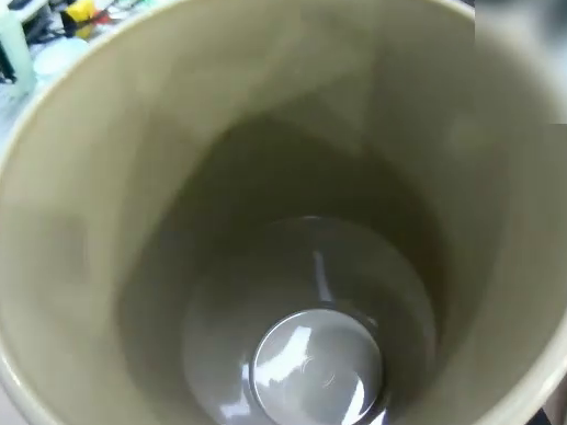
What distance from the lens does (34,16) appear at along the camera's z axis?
75.5cm

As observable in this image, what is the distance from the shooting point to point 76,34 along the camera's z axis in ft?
2.374

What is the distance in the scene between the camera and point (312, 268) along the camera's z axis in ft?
0.574

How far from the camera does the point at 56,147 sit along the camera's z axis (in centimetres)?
10.1

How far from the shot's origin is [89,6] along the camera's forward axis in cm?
71.8

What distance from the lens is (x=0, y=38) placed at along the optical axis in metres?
0.512
